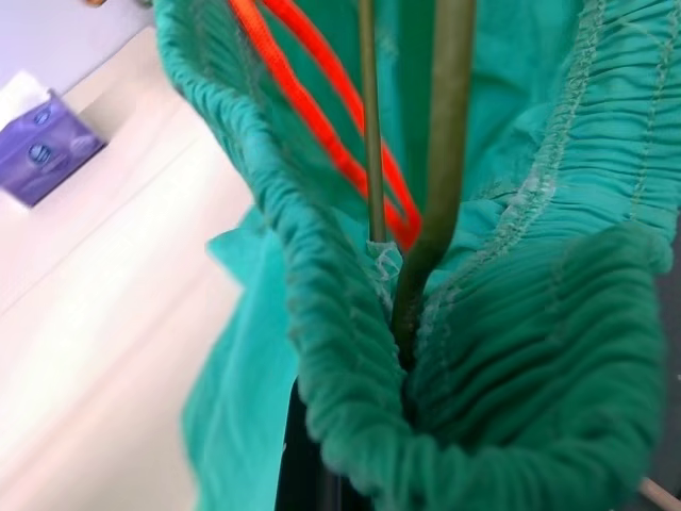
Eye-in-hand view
Operator: farther from camera: point (155, 311) than point (657, 201)? True or false?
Robot: True.
Operator: camera to point (641, 63) distance pls
Robot: 0.109 meters.
Operator: Looking from the camera, how much further away is point (173, 233) than point (371, 241)?
Robot: 0.288 meters.
